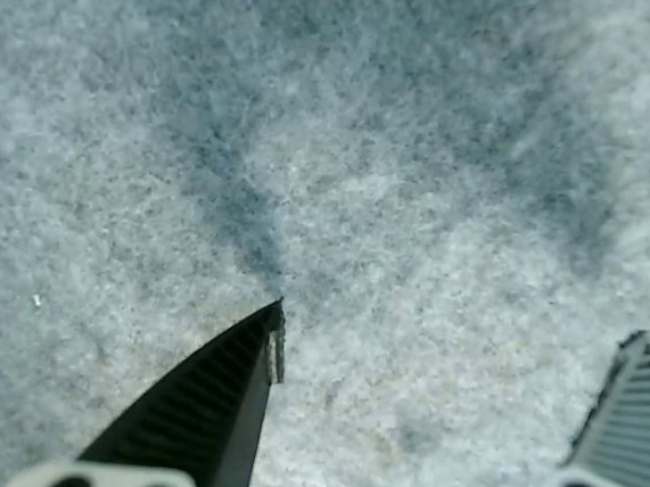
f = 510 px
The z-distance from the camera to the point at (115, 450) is 83 mm.
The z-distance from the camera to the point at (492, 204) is 153 mm.
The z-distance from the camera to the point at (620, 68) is 144 mm.
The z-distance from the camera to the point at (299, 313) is 165 mm.
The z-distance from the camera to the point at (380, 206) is 155 mm.
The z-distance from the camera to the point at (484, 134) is 149 mm.
